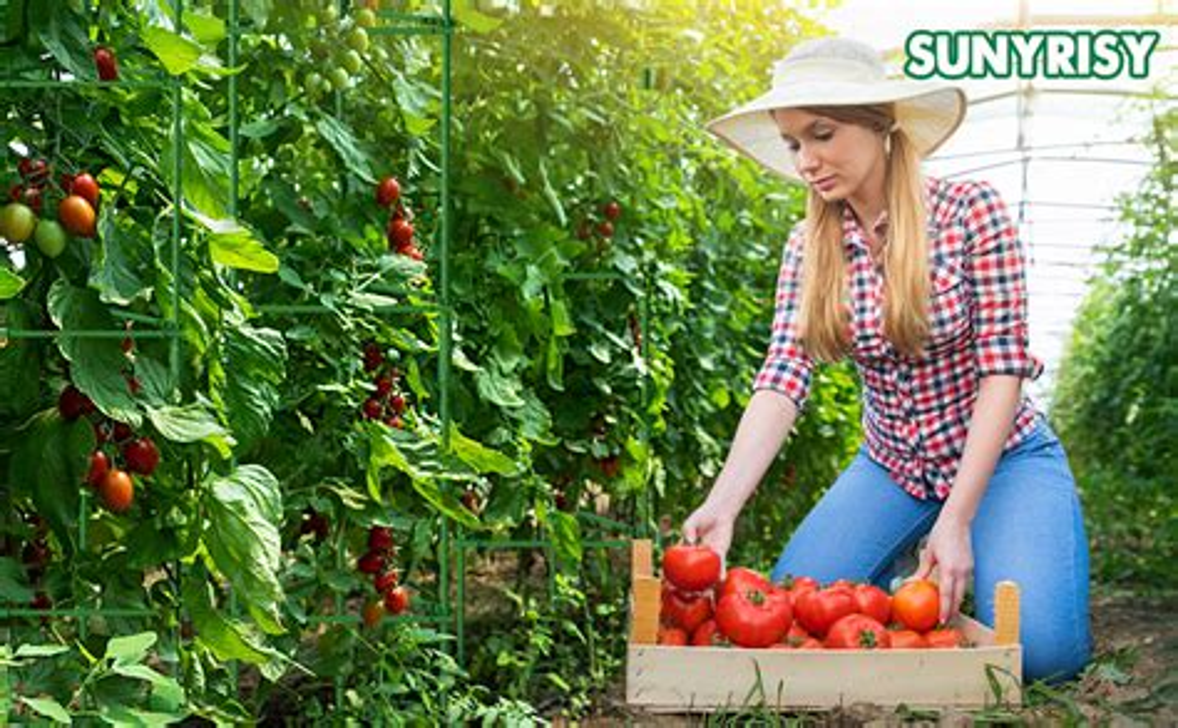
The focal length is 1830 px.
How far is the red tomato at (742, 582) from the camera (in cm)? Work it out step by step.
Edge pixels: (717, 590), (772, 585)
Physical span ~ 10.7 cm
Span in the image = sqrt((772 - 717)**2 + (590 - 585)**2) = 55 px
Depth = focal length * physical span / span in the image = 1830 * 10.7 / 55 = 356.0 cm
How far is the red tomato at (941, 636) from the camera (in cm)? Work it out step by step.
Edge pixels: (923, 638), (963, 638)
Physical span ~ 7.6 cm
Span in the image = 963 - 923 = 40 px
Depth = focal length * physical span / span in the image = 1830 * 7.6 / 40 = 347.7 cm
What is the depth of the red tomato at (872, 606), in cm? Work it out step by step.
Edge pixels: (856, 585), (887, 623)
Physical span ~ 9.5 cm
Span in the image = sqrt((887 - 856)**2 + (623 - 585)**2) = 49 px
Depth = focal length * physical span / span in the image = 1830 * 9.5 / 49 = 354.8 cm
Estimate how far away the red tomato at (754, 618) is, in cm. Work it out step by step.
Edge pixels: (715, 618), (793, 618)
Physical span ~ 14.7 cm
Span in the image = 793 - 715 = 78 px
Depth = focal length * physical span / span in the image = 1830 * 14.7 / 78 = 344.9 cm
